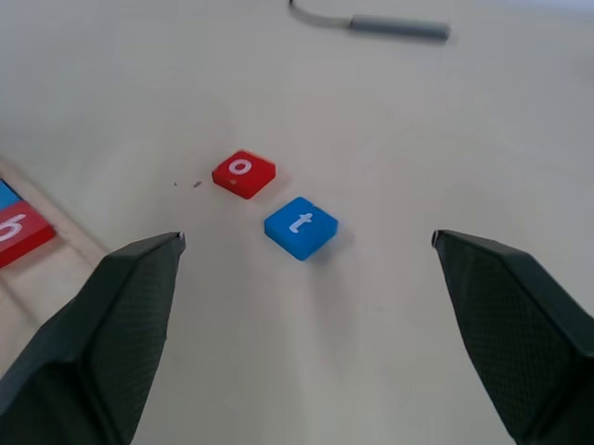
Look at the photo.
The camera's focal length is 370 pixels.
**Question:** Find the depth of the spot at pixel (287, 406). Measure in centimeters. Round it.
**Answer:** 15 cm

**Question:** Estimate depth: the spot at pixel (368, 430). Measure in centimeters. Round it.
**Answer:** 14 cm

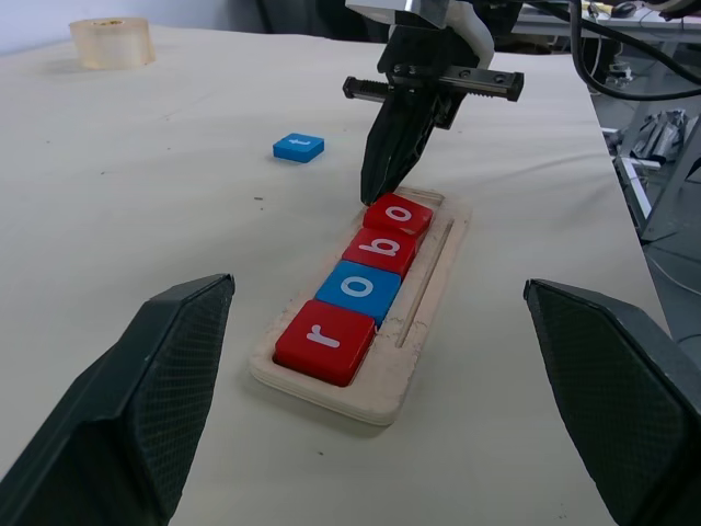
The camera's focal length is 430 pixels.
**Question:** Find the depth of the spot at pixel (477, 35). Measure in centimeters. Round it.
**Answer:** 24 cm

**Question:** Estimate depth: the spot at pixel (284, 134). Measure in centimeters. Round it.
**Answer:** 38 cm

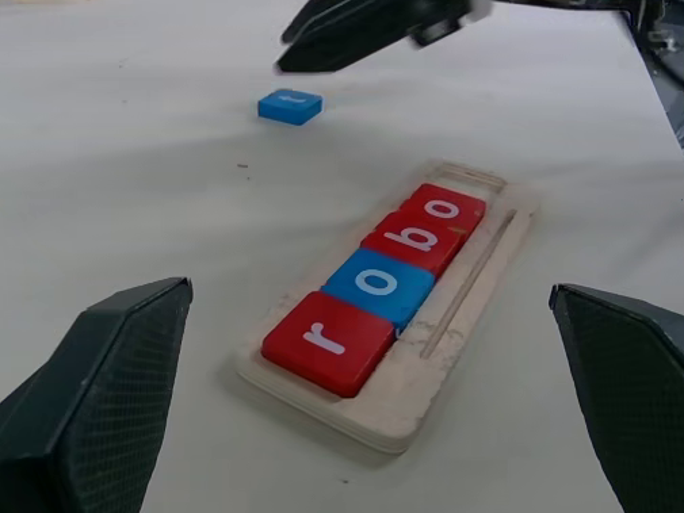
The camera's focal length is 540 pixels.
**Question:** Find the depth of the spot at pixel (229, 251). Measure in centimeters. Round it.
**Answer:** 22 cm

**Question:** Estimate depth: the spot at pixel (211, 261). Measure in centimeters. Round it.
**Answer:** 22 cm

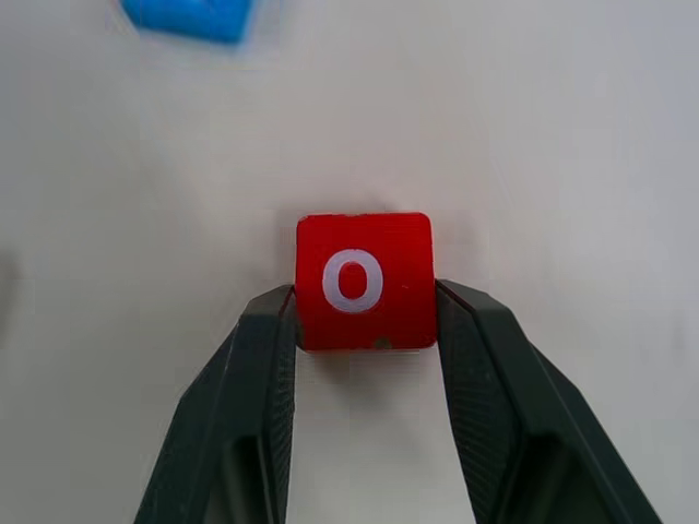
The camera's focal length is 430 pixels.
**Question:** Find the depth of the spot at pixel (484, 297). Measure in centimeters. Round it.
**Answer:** 8 cm

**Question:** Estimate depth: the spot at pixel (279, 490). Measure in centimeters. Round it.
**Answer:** 7 cm

